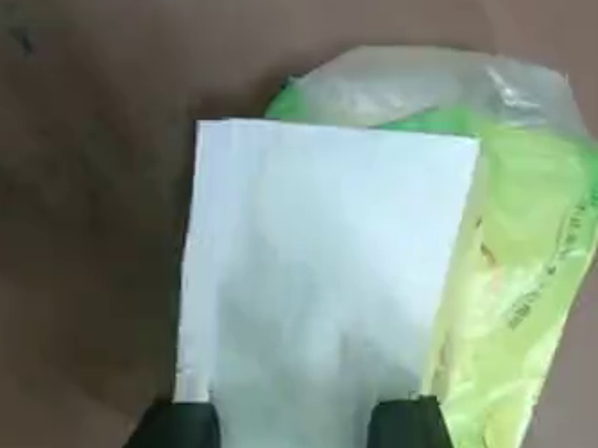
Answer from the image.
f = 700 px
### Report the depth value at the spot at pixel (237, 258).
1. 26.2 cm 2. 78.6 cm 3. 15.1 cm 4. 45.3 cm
3

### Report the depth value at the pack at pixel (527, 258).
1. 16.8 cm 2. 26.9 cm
1

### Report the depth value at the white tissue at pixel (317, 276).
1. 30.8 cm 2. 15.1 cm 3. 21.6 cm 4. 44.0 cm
2

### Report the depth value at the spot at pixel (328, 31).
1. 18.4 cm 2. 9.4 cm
1

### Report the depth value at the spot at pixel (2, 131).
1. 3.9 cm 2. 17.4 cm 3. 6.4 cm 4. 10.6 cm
2

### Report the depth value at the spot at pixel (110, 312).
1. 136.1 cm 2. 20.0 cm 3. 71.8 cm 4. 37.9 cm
2

